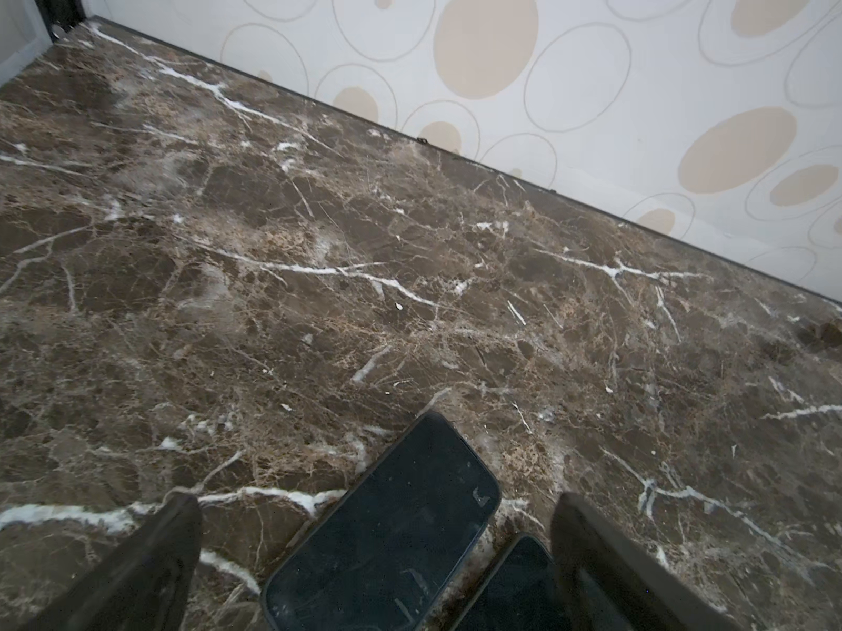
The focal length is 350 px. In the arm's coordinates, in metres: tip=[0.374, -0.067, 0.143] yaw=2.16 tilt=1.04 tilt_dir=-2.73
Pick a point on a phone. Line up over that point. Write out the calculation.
Phone: pixel (365, 574)
Going straight down, the gripper lands at: (304, 536)
Gap right in the image ≈ 0.035 m
Gap up in the image ≈ -0.018 m
Image right, in the arm's axes = (cos(yaw), sin(yaw)) = (cos(2.16), sin(2.16)) = (-0.556, 0.831)
Image up, in the arm's axes = (-sin(yaw), cos(yaw)) = (-0.831, -0.556)
Move = gap right * image right + gap up * image up = 0.035 * (-0.556, 0.831) + (-0.018) * (-0.831, -0.556) = (-0.005, 0.039) m
Target = tip + move = (0.374, -0.067) + (-0.005, 0.039) = (0.369, -0.028) m
Distance to move = sqrt((-0.005)^2 + 0.039^2) = 0.039 m
Lined up to begin with (within 0.02 m)? 0.039 >= 0.02, so no
